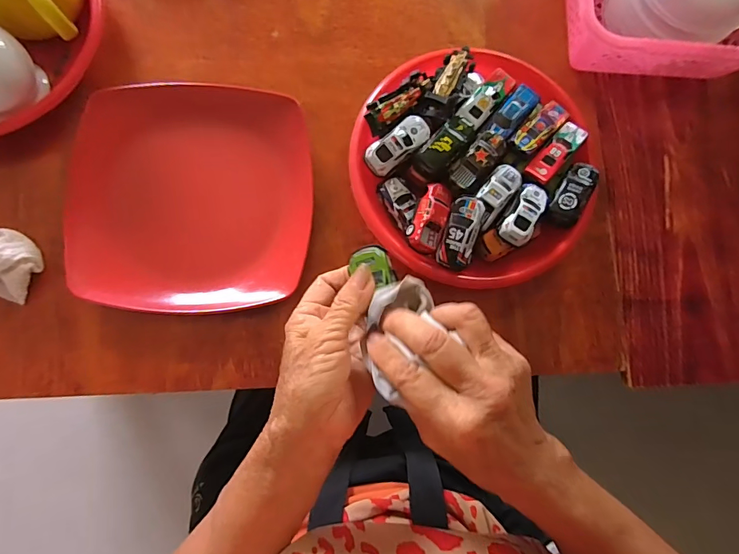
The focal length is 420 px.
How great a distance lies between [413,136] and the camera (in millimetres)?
381

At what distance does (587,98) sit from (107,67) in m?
0.478

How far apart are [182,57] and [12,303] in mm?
275

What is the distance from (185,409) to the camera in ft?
2.746

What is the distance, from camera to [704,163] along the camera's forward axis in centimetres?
43.5

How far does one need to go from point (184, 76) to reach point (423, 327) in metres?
0.352

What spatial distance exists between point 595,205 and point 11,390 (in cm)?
54.4

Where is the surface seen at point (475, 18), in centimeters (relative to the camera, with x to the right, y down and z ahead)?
(11.1, -27.1, 44.4)

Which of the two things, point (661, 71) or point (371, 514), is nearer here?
point (371, 514)

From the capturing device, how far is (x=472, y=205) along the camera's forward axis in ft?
1.184

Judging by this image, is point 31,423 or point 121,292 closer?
point 121,292

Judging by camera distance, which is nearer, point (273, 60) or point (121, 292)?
point (121, 292)

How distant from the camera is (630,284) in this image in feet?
1.351

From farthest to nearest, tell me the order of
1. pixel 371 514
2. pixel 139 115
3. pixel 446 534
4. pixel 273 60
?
pixel 273 60 > pixel 139 115 > pixel 371 514 > pixel 446 534

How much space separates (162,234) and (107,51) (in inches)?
7.91

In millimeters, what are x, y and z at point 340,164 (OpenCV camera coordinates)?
(-28, -108, 408)

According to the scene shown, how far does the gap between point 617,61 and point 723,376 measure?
0.320 metres

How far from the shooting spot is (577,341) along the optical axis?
39.6 centimetres

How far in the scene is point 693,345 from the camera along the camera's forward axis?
40.7 cm

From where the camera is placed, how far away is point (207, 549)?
255 mm

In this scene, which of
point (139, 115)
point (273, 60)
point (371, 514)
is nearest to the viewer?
point (371, 514)

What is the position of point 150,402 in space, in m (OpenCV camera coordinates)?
(-0.420, 0.241, 0.813)

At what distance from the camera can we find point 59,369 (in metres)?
0.366
